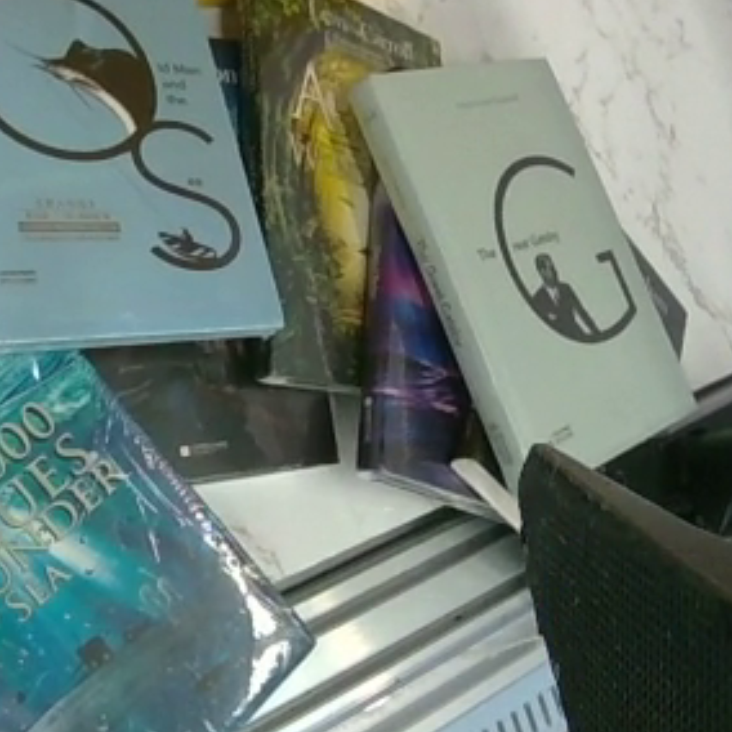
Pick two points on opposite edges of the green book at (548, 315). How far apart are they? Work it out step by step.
Physical size ~ 21.4 cm
Endpoints: (447, 68), (608, 459)
Size in pixels = sqrt((608 - 447)**2 + (459 - 68)**2) = 423 px
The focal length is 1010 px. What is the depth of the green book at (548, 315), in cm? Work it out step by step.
Depth = focal length * physical size / size in pixels = 1010 * 21.4 / 423 = 51.1 cm
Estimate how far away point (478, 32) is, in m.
0.633
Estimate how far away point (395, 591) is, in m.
0.513
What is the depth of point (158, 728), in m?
0.391
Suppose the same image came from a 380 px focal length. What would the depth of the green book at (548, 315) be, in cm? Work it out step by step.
Depth = focal length * physical size / size in pixels = 380 * 21.4 / 423 = 19.2 cm
